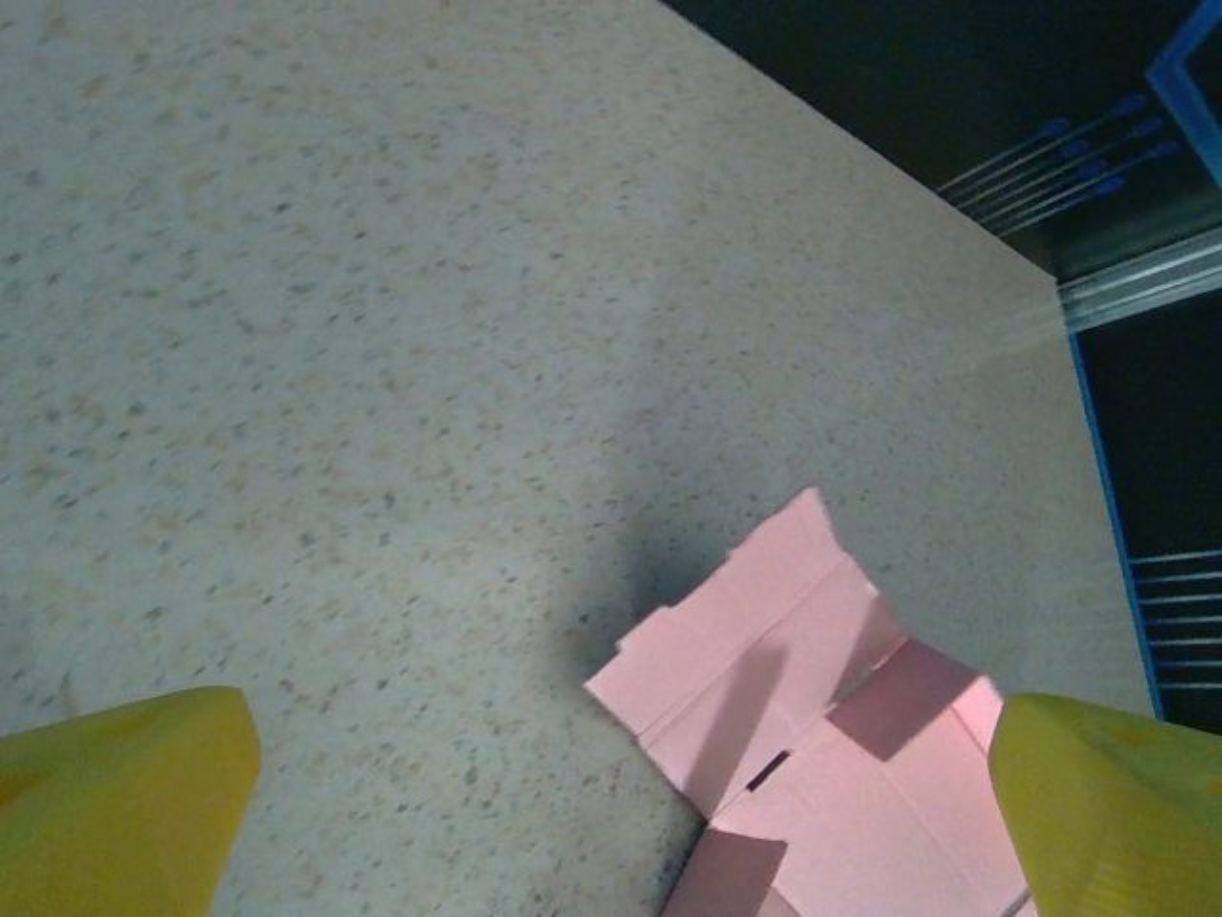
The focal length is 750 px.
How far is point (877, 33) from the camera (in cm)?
41.0
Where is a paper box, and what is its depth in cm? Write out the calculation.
Pixel: (825, 740)
Endpoints: (672, 781), (982, 677)
Apparent size = sqrt((982 - 672)^2 + (781 - 677)^2) = 327 px
True size: about 10.9 cm
Depth = focal length * true size / apparent size = 750 * 10.9 / 327 = 25.0 cm
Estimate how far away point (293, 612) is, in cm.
19.5
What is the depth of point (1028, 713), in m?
0.09
